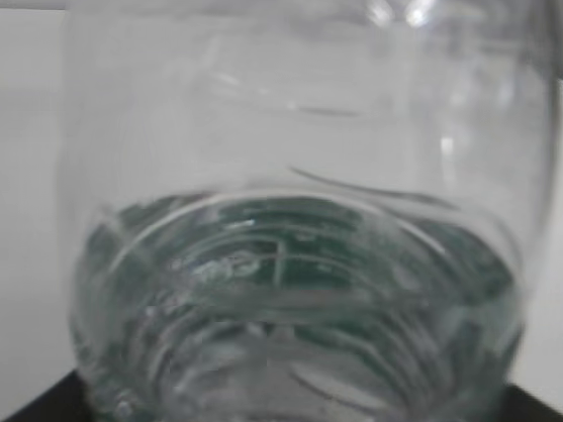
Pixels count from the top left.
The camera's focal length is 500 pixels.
Give the depth of pixel 481,240 relative to the camera. (Unit: cm) Reply in plain English.
Roughly 25.5 cm from the viewpoint.

Say the depth of pixel 40,225. (Unit: cm) Reply in plain English.
That's 24.1 cm.

I'm wondering how far pixel 519,335 is from pixel 101,203. (Unit: cm) Reply in plain English.
Straight line: 20.3 cm.

Which is nearer to us in this shot, pixel 47,155 or pixel 101,229? Reply in plain English.
It's pixel 101,229.

What's the length of the vector from pixel 481,240 to pixel 101,229 in cm? Reply in plain English.
Estimated: 18.8 cm.

Along the viewing direction, how far away is pixel 519,335 in cm? Reply in plain English.
Roughly 20.4 cm from the viewpoint.

